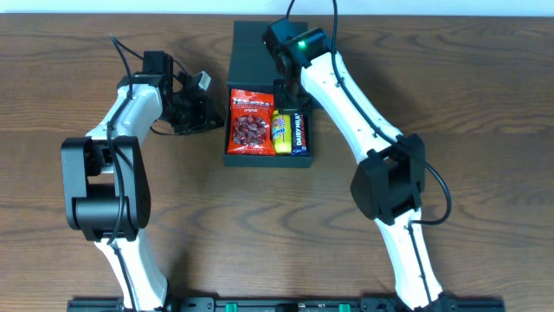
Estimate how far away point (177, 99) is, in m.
0.791
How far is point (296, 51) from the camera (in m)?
0.605
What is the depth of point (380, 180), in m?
0.528
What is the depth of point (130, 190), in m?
0.501
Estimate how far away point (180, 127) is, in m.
0.856
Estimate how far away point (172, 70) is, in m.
0.791
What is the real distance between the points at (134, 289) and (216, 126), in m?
0.394
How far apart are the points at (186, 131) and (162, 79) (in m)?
0.178
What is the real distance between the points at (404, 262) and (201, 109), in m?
0.487
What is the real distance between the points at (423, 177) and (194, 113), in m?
0.471
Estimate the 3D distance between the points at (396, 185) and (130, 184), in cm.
36.5
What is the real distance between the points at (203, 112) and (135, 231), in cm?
34.3
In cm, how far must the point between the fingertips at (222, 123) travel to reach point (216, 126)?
3.4
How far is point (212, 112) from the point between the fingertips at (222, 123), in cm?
4.8
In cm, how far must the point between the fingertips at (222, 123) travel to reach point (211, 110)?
5.4
